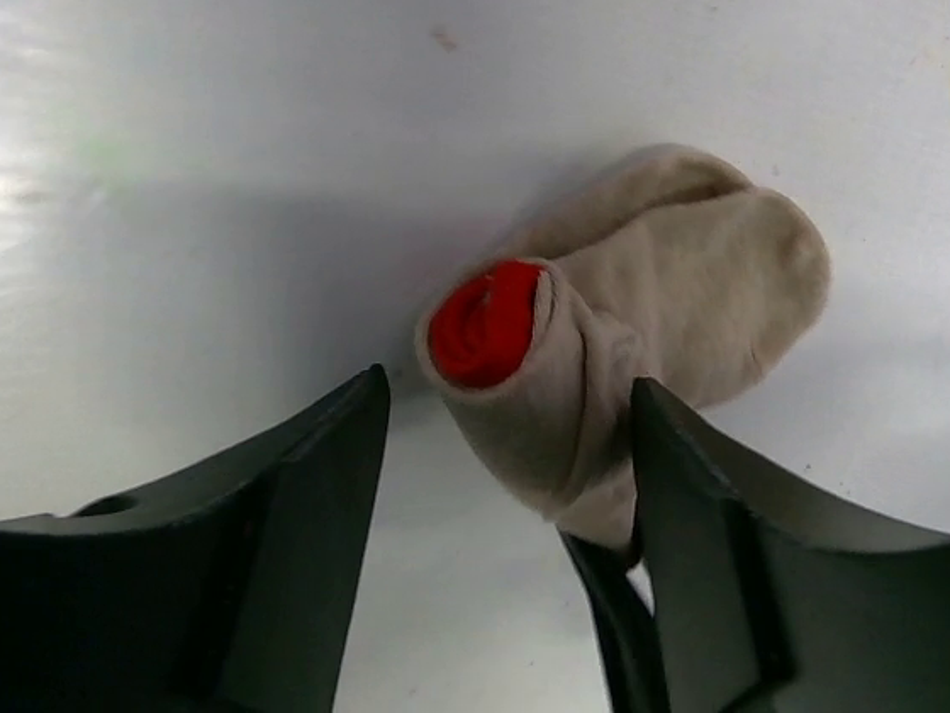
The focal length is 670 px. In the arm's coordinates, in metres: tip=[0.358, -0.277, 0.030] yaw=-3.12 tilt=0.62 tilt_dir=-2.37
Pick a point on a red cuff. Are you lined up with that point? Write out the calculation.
Red cuff: pixel (482, 326)
Where the gripper would land if lowered vertically: (508, 388)
Offset right in the picture ≈ -0.008 m
Offset up in the picture ≈ 0.019 m
Picture right, in the arm's axes = (cos(yaw), sin(yaw)) = (cos(-3.12), sin(-3.12)) = (-1.000, -0.022)
Picture up, in the arm's axes = (-sin(yaw), cos(yaw)) = (0.022, -1.000)
Move = offset right · picture right + offset up · picture up = -0.008 · (-1.000, -0.022) + 0.019 · (0.022, -1.000) = (0.008, -0.019) m
Target = tip + move = (0.358, -0.277) + (0.008, -0.019) = (0.366, -0.296) m
Distance to move = √(0.008² + (-0.019)²) = 0.021 m
Lined up (within 0.02 m)? 0.021 ≥ 0.02, so no
